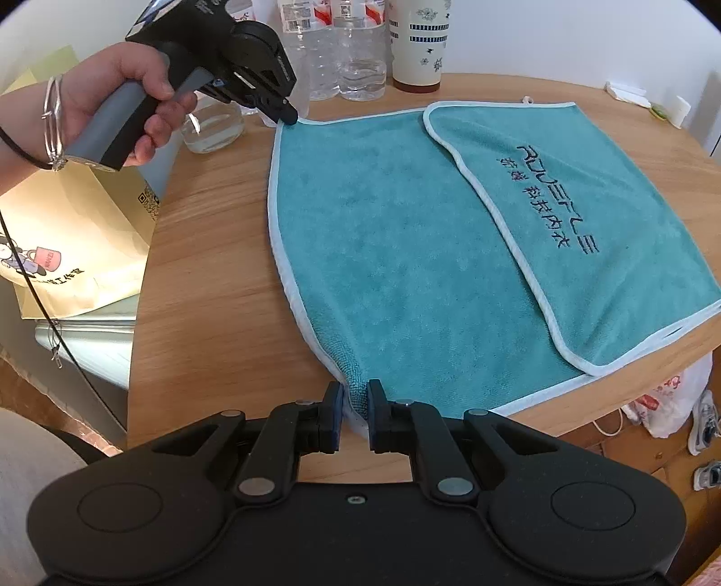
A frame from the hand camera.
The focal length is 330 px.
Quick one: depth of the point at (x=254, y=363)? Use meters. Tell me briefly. Measured from the camera, the point at (x=254, y=363) is 0.227m away.
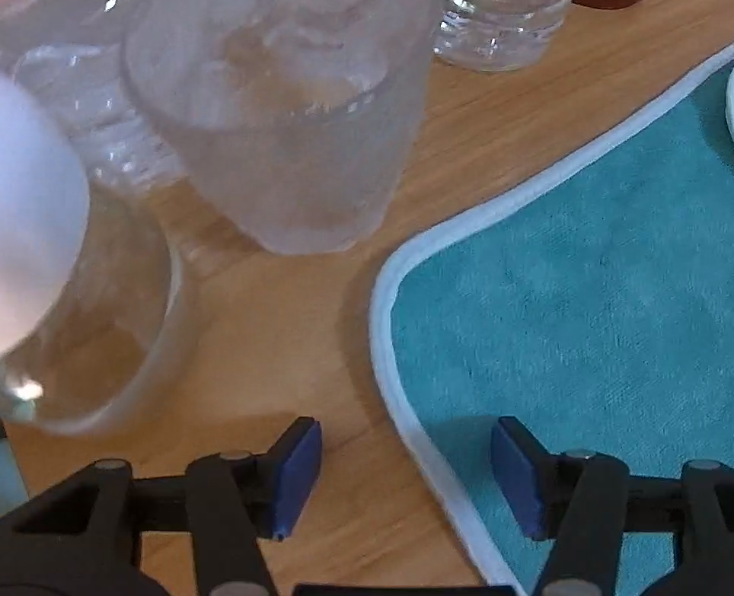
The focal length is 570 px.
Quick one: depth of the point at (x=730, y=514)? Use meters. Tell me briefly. Measured from the camera, the point at (x=730, y=514) is 0.075m away.
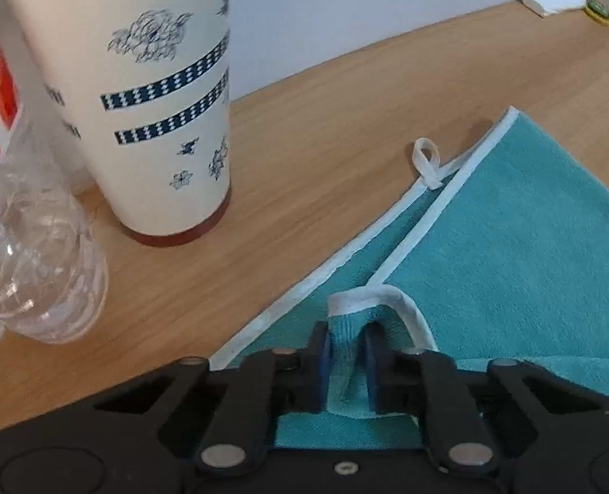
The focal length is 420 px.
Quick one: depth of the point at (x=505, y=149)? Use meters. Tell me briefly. Measured from the camera, the point at (x=505, y=149) is 0.227m away.
